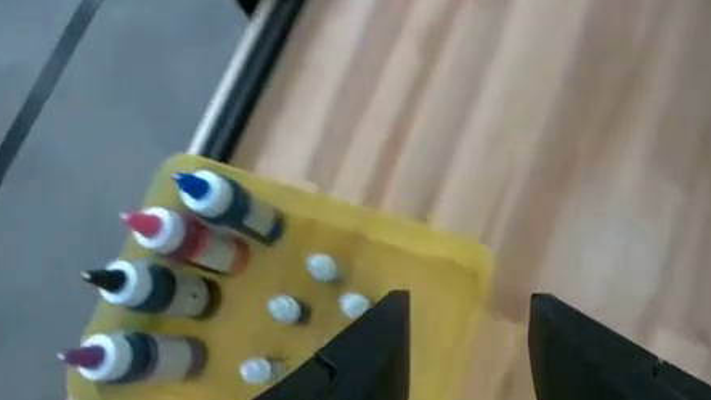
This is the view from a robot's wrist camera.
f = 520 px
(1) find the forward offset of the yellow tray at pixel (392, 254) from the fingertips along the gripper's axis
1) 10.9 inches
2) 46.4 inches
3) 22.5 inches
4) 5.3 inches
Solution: 1)
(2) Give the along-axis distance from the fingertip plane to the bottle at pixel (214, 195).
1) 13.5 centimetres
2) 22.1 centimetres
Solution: 2)
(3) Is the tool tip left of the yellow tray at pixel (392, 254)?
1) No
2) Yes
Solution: 1)
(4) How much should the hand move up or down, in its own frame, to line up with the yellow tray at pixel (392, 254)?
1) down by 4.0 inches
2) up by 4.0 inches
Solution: 1)
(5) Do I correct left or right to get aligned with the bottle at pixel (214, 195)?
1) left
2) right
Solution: 1)
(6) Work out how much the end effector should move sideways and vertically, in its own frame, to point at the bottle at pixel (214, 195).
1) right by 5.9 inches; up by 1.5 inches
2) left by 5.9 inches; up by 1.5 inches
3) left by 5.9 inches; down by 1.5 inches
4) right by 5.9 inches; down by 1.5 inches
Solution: 3)
